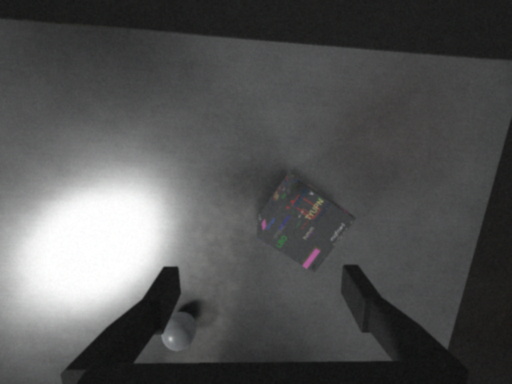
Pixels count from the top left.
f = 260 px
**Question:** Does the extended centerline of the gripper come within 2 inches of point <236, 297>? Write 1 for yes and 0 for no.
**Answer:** 0

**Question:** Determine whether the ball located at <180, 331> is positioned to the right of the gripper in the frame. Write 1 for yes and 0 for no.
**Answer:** 0

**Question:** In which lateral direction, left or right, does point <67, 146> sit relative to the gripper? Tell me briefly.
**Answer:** To reach point <67, 146>, the hand has to go left.

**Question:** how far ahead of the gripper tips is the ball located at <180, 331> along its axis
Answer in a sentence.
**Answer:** The forward distance from the fingertips along the gripper's pointing direction to the ball located at <180, 331> is 9.3 centimeters.

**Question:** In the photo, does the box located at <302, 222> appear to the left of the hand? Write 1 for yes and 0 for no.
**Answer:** 0

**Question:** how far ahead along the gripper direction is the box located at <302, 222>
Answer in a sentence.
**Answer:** The along-axis distance from the fingertips to the box located at <302, 222> works out to 7.6 centimeters.

